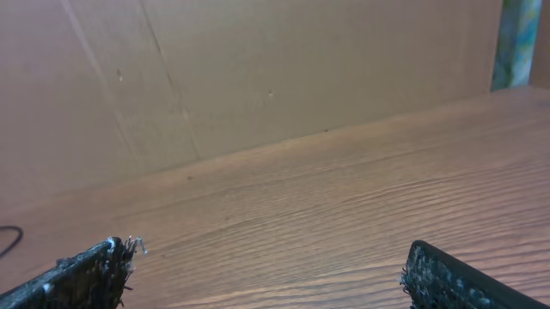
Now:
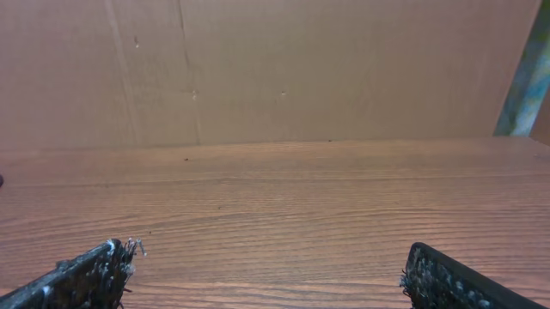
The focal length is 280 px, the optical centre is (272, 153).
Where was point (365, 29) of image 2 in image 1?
[337, 13]
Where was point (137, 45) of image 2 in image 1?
[120, 77]
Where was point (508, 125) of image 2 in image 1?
[505, 78]
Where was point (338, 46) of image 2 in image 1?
[314, 36]
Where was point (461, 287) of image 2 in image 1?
on the gripper
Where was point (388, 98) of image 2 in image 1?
[375, 76]
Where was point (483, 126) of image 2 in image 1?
[478, 84]
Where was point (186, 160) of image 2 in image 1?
[189, 178]
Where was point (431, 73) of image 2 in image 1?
[413, 42]
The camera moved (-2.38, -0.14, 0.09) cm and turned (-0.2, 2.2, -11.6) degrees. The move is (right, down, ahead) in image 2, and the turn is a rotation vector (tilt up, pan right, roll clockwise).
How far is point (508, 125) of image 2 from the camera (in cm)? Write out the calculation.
Same point in image 1: (505, 78)
Lens distortion: small
With the camera's turn undone = (505, 78) rotated by (0.2, -2.2, 11.6) degrees = (497, 125)
Shift in x = 497 - 508 = -11 px
Pixels from centre = 497 - 272 = 225 px
Depth = (focal length · move right - pixels from centre · move ahead) / shift = (280 · (-2.38) - 225 · 0.09) / (-11) = (-666.4 - 20.25) / (-11) = -686.65 / (-11) = 62.4 cm
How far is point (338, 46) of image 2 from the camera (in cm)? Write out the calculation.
Same point in image 1: (314, 36)
Lens distortion: small
With the camera's turn undone = (314, 36) rotated by (0.2, -2.2, 11.6) degrees = (326, 45)
Shift in x = 326 - 338 = -12 px
Pixels from centre = 326 - 272 = 54 px
Depth = (focal length · move right - pixels from centre · move ahead) / shift = (280 · (-2.38) - 54 · 0.09) / (-12) = (-666.4 - 4.86) / (-12) = -671.26 / (-12) = 55.9 cm
